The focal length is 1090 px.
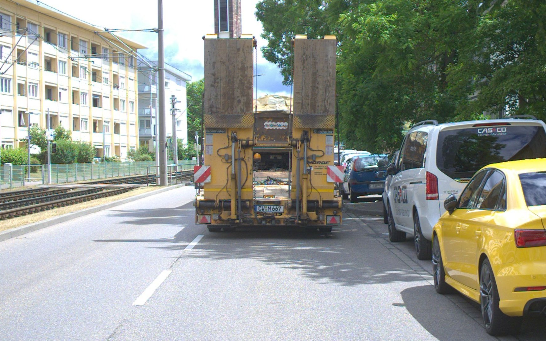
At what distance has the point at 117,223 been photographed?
2268cm

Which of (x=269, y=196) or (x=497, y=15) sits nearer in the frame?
(x=269, y=196)

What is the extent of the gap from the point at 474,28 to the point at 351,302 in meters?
12.6

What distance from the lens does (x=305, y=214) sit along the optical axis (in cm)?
1832

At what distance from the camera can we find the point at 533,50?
23.2m

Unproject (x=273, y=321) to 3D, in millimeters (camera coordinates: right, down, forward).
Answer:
(8, 1356, 9785)

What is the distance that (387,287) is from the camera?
12.3m

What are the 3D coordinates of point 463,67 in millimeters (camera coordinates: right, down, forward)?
(4755, -2554, 27043)

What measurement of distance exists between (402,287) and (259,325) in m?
3.27

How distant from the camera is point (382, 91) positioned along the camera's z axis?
25282 mm

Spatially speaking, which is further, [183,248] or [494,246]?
[183,248]

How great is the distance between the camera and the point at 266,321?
9.79m

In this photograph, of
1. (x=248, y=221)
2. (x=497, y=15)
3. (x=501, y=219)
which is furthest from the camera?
(x=497, y=15)

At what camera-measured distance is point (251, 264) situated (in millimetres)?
14598

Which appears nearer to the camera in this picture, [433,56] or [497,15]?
[497,15]

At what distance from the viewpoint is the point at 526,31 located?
22.1 m

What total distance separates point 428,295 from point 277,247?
6043 mm

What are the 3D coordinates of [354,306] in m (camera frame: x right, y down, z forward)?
(0.81, 1.33, 10.77)

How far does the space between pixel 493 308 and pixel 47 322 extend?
154 inches

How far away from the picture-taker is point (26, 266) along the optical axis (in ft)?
46.5

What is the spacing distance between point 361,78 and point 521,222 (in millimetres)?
18003

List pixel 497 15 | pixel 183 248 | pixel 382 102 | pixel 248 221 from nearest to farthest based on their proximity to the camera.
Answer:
1. pixel 183 248
2. pixel 248 221
3. pixel 497 15
4. pixel 382 102

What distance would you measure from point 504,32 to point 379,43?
2.52 m
